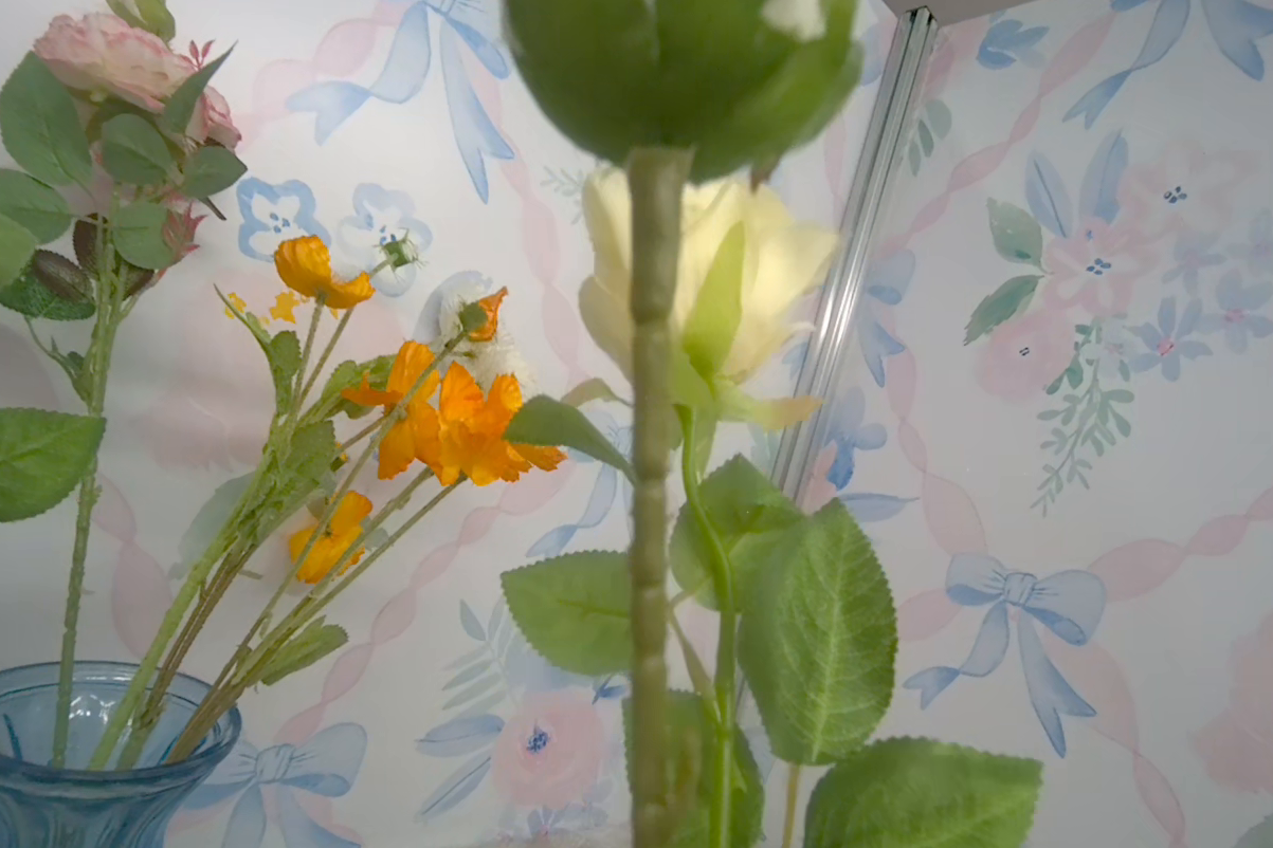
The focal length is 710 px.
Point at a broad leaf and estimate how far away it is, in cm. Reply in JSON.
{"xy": [1, 464], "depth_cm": 22.2}
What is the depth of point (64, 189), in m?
0.334
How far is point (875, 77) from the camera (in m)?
0.843
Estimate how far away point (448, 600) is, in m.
0.643
